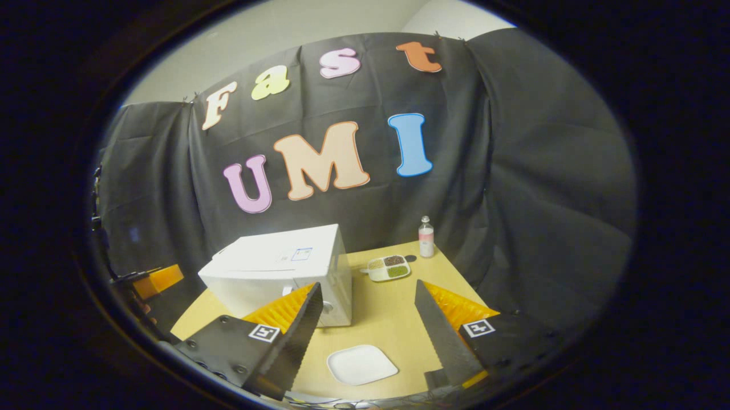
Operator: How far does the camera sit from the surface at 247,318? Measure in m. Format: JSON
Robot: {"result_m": 0.072}
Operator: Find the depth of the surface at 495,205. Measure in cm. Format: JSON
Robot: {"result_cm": 73.7}
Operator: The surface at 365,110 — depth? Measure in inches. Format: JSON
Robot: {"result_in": 26.7}
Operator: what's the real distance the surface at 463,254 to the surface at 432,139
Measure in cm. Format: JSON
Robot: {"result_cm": 71.3}
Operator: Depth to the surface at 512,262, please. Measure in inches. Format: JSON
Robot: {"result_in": 25.2}
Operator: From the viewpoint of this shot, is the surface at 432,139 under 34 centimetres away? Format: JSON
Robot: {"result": false}
